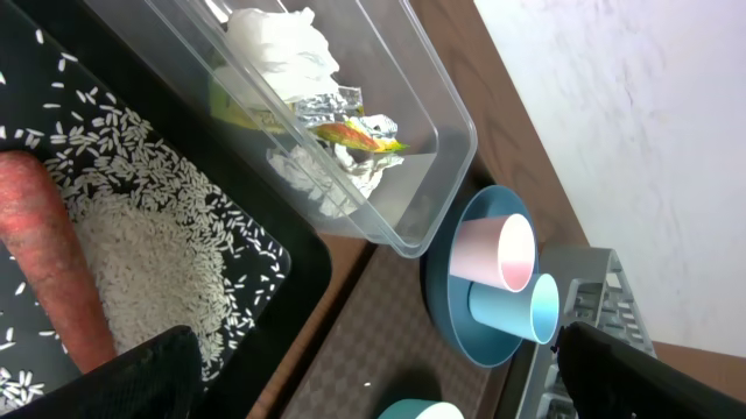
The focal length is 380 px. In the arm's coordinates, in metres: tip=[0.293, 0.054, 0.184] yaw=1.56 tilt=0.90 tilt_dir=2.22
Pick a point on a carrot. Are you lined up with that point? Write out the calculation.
Carrot: at (37, 233)
Where the gripper would land if it went straight down: (154, 274)
Gap right in the image ≈ -0.055 m
Gap up in the image ≈ 0.025 m
Image right, in the arm's axes = (cos(yaw), sin(yaw)) = (cos(1.56), sin(1.56)) = (0.011, 1.000)
Image up, in the arm's axes = (-sin(yaw), cos(yaw)) = (-1.000, 0.011)
Move = gap right × image right + gap up × image up = -0.055 × (0.011, 1.000) + 0.025 × (-1.000, 0.011) = (-0.026, -0.055) m
Target = tip + move = (0.293, 0.054) + (-0.026, -0.055) = (0.267, -0.001) m
Distance to move = √((-0.026)² + (-0.055)²) = 0.061 m
Lined up (within 0.02 m)? 0.061 ≥ 0.02, so no
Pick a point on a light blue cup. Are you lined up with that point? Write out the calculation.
Light blue cup: at (521, 313)
Where the gripper would land if it went straight down: (154, 274)
Gap right in the image ≈ 0.325 m
Gap up in the image ≈ -0.059 m
Image right, in the arm's axes = (cos(yaw), sin(yaw)) = (cos(1.56), sin(1.56)) = (0.011, 1.000)
Image up, in the arm's axes = (-sin(yaw), cos(yaw)) = (-1.000, 0.011)
Move = gap right × image right + gap up × image up = 0.325 × (0.011, 1.000) + (-0.059) × (-1.000, 0.011) = (0.063, 0.324) m
Target = tip + move = (0.293, 0.054) + (0.063, 0.324) = (0.356, 0.378) m
Distance to move = √(0.063² + 0.324²) = 0.330 m
Lined up (within 0.02 m)? 0.330 ≥ 0.02, so no
